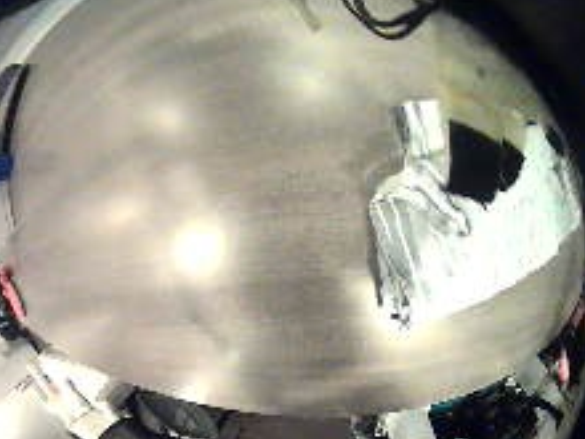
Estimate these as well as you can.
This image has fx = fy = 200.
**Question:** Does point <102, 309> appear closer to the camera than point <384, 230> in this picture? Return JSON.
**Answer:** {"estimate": false}

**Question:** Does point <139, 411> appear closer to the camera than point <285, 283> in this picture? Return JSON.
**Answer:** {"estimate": false}

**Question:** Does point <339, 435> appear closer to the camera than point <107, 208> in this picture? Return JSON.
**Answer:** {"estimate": false}

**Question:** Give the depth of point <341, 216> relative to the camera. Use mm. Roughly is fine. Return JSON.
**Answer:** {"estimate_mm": 190}

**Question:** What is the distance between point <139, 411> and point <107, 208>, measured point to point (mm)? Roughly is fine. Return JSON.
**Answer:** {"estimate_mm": 1334}

